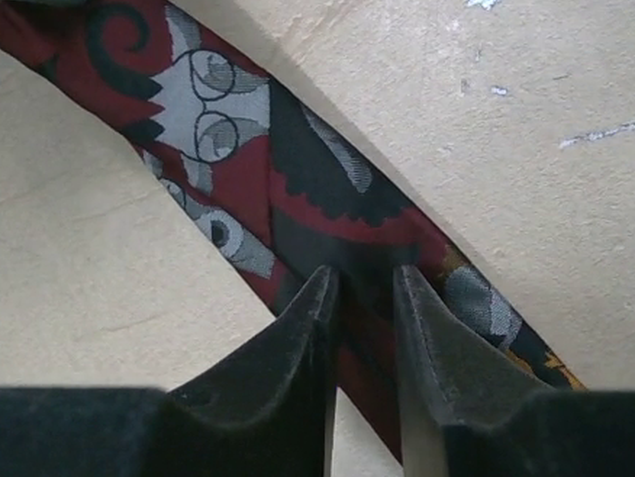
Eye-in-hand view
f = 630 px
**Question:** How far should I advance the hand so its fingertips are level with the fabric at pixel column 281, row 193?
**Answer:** ~0.7 inches

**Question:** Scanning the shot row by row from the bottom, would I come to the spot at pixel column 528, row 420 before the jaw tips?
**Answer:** Yes

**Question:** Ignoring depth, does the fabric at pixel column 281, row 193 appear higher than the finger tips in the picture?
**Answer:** Yes

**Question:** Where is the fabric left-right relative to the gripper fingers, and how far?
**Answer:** Left 0.8 inches

